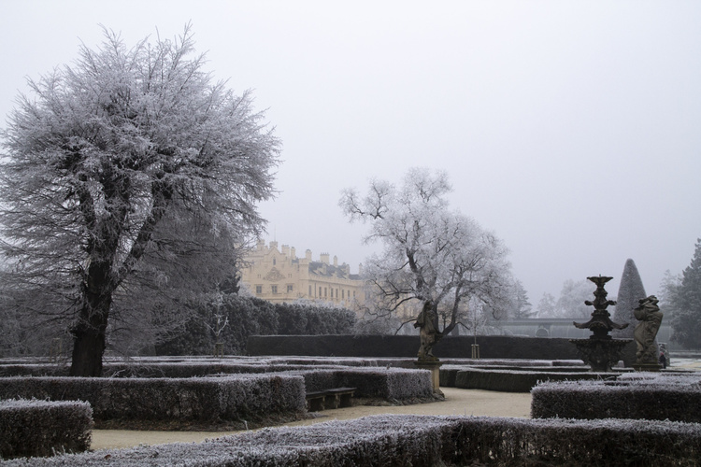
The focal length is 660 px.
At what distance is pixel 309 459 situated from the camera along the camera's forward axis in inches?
189

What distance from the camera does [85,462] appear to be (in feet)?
14.6

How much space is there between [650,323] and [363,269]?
66.6 ft

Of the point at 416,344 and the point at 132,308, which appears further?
the point at 416,344

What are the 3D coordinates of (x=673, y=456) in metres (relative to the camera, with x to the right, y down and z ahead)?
(2.89, 1.99, 5.90)

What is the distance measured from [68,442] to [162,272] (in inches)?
222

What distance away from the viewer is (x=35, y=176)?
484 inches

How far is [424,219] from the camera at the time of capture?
3566cm

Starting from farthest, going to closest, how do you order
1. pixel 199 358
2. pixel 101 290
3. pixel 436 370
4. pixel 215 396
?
pixel 199 358, pixel 436 370, pixel 101 290, pixel 215 396

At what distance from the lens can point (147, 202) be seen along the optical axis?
1402 centimetres

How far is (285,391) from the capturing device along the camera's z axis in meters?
11.2

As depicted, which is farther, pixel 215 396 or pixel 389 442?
pixel 215 396

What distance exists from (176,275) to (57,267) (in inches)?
90.4

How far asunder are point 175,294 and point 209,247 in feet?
4.06

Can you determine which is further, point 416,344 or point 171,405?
point 416,344

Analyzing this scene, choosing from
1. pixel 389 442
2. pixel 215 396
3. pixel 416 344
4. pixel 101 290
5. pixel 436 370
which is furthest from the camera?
pixel 416 344

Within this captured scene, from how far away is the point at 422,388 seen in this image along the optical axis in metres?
14.8

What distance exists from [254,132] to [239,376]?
5539 millimetres

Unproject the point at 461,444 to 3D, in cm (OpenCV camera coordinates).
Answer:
(111, 212, 663)

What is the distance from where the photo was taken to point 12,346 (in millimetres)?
22734

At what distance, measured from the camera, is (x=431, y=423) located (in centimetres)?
642

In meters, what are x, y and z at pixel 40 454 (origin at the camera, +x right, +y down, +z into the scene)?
(-3.35, 2.39, 7.15)

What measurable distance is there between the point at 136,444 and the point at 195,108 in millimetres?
7526
